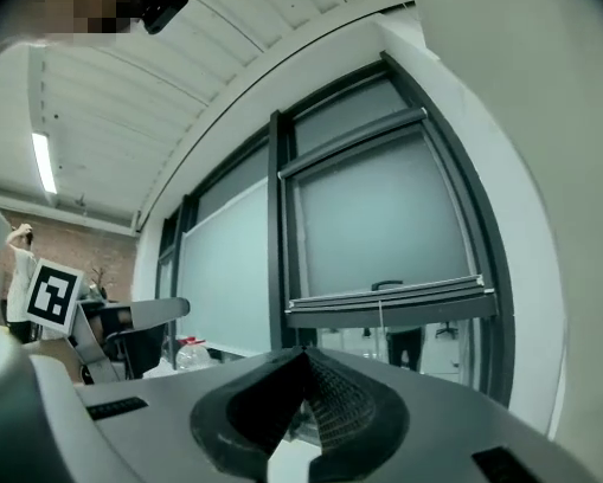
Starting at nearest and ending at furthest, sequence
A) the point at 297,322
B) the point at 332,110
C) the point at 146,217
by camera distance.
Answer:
the point at 297,322
the point at 332,110
the point at 146,217

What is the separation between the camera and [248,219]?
4.142 ft

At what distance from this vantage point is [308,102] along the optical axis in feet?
4.000

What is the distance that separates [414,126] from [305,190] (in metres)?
0.661

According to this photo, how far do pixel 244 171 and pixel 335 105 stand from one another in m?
0.977

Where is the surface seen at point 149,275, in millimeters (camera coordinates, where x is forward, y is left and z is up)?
(2190, 2279, -456)

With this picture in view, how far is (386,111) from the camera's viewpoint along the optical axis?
936mm

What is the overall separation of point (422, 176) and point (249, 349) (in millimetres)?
1320

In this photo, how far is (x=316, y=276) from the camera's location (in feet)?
2.831

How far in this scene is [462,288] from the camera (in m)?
0.460

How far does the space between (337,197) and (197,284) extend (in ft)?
4.814

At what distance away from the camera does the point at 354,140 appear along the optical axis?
0.805 meters

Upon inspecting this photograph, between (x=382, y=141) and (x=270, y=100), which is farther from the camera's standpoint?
(x=270, y=100)

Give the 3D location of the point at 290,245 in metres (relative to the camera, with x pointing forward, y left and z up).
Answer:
(0.921, 0.055, -0.021)

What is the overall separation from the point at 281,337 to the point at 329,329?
0.751ft

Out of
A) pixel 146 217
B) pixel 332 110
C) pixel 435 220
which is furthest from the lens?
pixel 146 217

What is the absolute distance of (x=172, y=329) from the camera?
5.163ft

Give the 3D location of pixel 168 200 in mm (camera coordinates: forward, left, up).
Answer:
(2226, 1891, 620)

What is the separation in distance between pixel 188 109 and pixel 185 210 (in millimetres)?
1192

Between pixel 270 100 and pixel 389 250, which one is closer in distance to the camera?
pixel 389 250

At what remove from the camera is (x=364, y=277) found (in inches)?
28.70

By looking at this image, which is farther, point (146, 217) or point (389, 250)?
point (146, 217)

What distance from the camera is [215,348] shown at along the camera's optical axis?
113.1 cm
